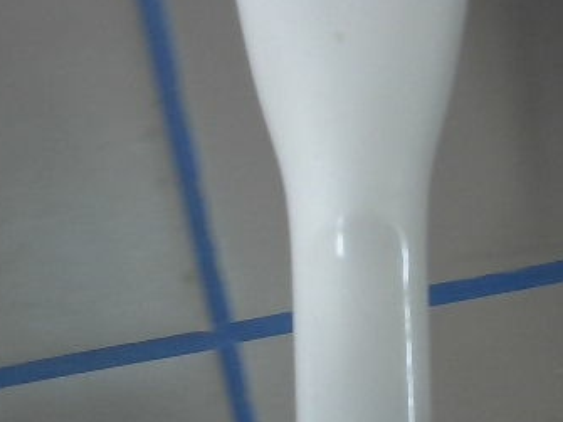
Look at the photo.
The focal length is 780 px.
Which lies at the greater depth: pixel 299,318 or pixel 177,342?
pixel 177,342
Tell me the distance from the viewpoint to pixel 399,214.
0.124 meters
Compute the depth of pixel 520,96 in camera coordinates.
0.295 meters
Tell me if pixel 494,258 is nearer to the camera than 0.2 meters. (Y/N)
N
